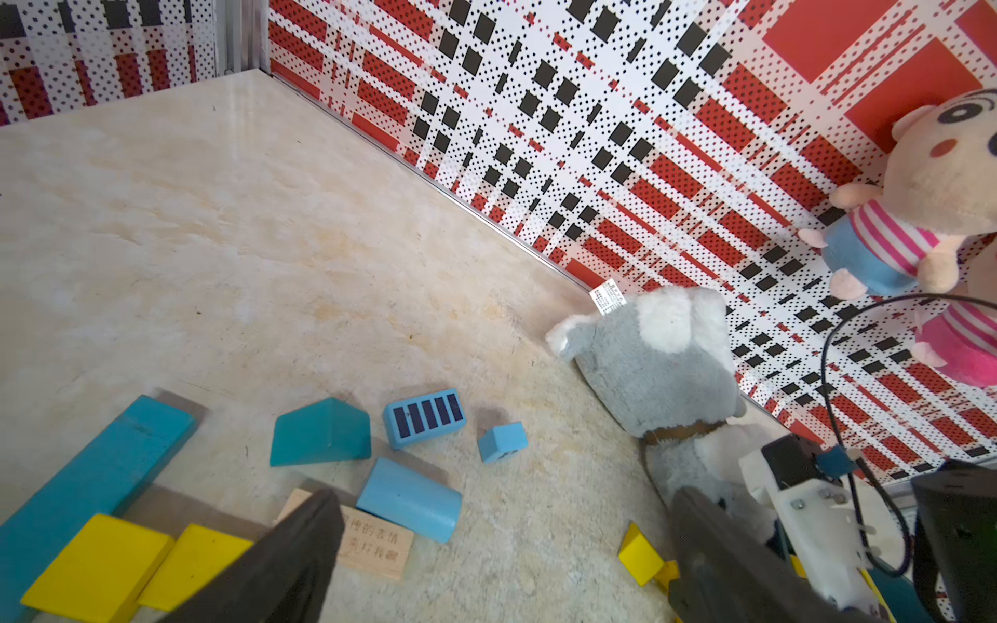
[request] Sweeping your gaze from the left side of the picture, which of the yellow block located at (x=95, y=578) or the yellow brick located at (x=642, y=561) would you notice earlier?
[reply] the yellow block
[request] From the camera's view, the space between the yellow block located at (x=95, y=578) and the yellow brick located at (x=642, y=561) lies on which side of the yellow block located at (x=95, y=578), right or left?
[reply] right
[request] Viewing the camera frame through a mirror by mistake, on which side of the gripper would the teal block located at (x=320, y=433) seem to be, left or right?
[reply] right
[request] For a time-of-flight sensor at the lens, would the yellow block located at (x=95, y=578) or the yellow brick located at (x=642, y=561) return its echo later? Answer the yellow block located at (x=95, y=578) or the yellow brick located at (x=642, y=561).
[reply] the yellow brick
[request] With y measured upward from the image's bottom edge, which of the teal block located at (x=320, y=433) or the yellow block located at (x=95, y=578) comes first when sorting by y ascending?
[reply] the yellow block
